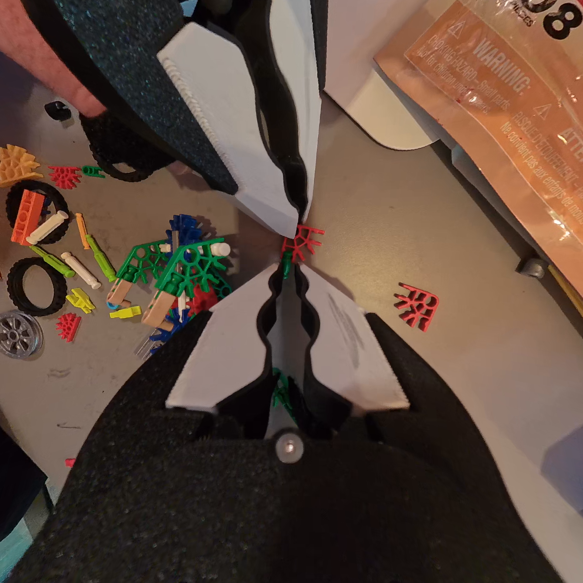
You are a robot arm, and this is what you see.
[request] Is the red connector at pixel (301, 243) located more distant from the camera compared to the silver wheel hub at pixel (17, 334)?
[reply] no
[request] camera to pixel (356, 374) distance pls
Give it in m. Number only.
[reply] 0.072
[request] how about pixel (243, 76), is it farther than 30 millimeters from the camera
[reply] yes
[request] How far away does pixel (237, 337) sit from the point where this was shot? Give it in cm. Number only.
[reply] 8.4
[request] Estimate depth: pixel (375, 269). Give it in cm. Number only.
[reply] 15.6
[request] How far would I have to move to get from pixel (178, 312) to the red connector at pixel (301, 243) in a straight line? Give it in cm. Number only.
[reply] 8.5
